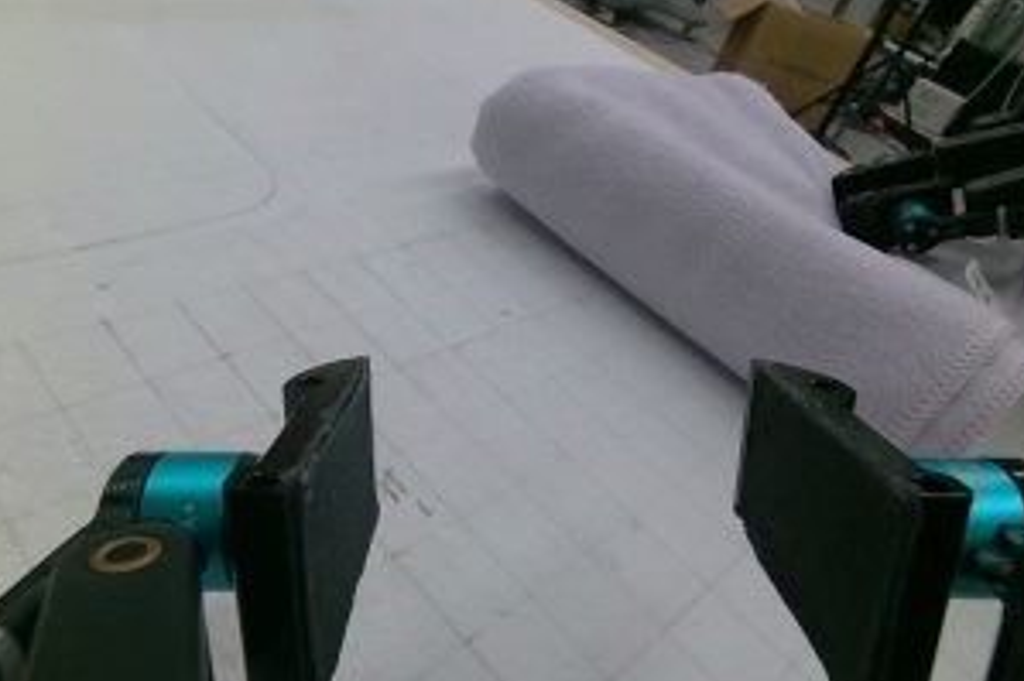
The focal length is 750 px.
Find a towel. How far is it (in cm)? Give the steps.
Location: (666, 165)
Opposite edges: (506, 86), (1023, 391)
Size in the image = √((1023 - 506)² + (391 - 86)²) = 600 px
Actual size ≈ 18.3 cm
Distance from the camera = focal length × actual size / size in the image = 750 × 18.3 / 600 = 22.9 cm
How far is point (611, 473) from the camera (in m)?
0.198
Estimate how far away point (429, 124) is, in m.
0.331
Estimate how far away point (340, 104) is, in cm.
32.1
